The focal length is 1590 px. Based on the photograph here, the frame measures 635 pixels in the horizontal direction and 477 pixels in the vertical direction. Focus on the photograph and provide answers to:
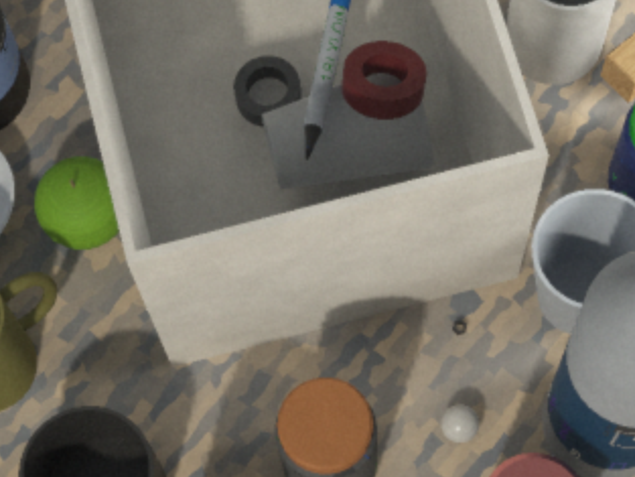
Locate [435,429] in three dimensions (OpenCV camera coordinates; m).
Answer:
(0.084, 0.136, 1.129)

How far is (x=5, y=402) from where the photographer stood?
1.133 m

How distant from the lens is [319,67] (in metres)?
1.142

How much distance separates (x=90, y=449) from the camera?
112.8 cm

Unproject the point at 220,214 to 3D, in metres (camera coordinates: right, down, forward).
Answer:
(-0.073, -0.018, 1.190)

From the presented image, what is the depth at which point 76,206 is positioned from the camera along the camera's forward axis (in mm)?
1134

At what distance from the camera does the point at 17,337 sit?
109.2 centimetres

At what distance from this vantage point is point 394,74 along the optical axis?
113.5 centimetres

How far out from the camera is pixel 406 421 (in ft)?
3.713

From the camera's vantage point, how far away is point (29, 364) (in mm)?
1132
